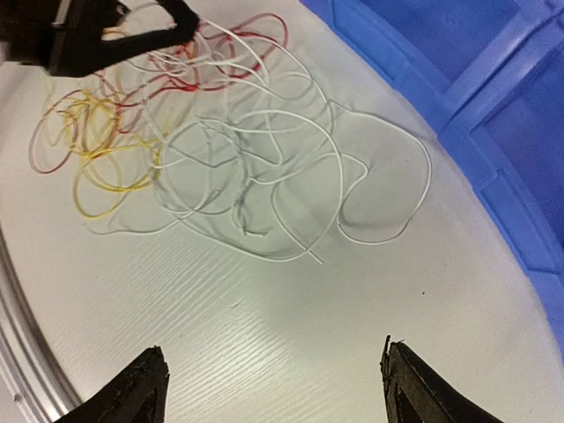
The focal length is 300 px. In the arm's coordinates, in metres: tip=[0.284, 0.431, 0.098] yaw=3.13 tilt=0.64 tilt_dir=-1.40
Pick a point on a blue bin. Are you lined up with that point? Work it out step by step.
Blue bin: pixel (437, 48)
Going straight down, the gripper lands at: (295, 315)
Gap right in the image ≈ 0.127 m
Gap up in the image ≈ 0.199 m
Image right, in the arm's axes = (cos(yaw), sin(yaw)) = (cos(3.13), sin(3.13)) = (-1.000, 0.012)
Image up, in the arm's axes = (-sin(yaw), cos(yaw)) = (-0.012, -1.000)
Move = gap right × image right + gap up × image up = 0.127 × (-1.000, 0.012) + 0.199 × (-0.012, -1.000) = (-0.129, -0.197) m
Target = tip + move = (0.284, 0.431) + (-0.129, -0.197) = (0.155, 0.234) m
Length of the move = √((-0.129)² + (-0.197)²) = 0.235 m
Lined up (within 0.02 m)? 0.235 ≥ 0.02, so no
